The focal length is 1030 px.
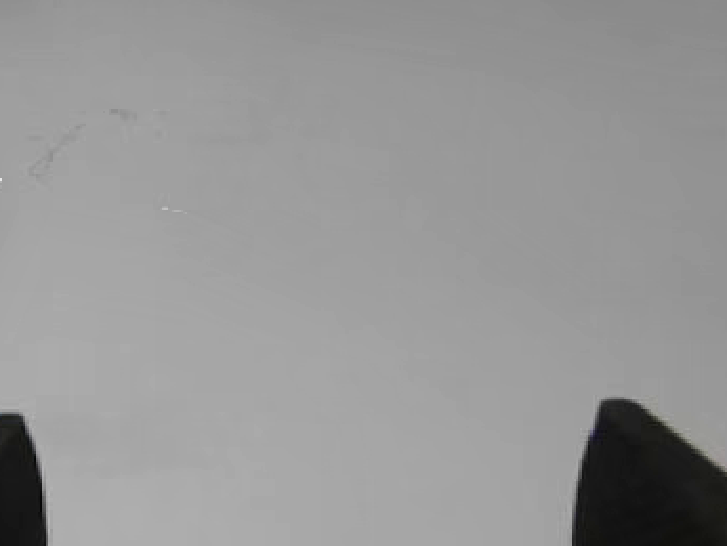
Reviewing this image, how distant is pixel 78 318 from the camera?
14.98 inches

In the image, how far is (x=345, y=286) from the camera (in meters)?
0.395

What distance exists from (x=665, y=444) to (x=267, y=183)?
33.1 centimetres

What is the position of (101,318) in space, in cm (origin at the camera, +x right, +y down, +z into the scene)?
(-9.8, 1.7, 38.1)

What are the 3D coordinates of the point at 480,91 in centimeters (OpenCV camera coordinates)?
(5.2, -8.2, 46.6)

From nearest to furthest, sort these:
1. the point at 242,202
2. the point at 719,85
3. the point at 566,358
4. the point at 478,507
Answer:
the point at 478,507
the point at 566,358
the point at 242,202
the point at 719,85

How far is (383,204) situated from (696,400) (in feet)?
0.463

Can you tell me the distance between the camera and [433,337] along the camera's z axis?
382 mm

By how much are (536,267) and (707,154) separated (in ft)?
0.332

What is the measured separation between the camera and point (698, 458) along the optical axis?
0.105m

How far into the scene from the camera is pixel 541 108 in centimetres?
46.0

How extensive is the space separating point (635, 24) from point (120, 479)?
323 millimetres

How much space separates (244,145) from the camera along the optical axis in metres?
0.439

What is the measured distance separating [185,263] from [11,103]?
0.403 ft

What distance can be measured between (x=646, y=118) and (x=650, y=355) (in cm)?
12.7

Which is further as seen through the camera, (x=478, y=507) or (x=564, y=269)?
(x=564, y=269)

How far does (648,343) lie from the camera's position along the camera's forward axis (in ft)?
1.259

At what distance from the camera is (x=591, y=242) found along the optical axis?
413mm

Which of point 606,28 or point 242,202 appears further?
point 606,28

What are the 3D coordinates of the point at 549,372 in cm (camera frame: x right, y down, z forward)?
(6.7, 3.6, 37.4)

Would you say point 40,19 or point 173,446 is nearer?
point 173,446

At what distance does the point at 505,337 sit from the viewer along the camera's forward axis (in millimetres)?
383

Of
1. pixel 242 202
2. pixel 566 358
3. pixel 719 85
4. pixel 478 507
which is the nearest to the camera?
pixel 478 507
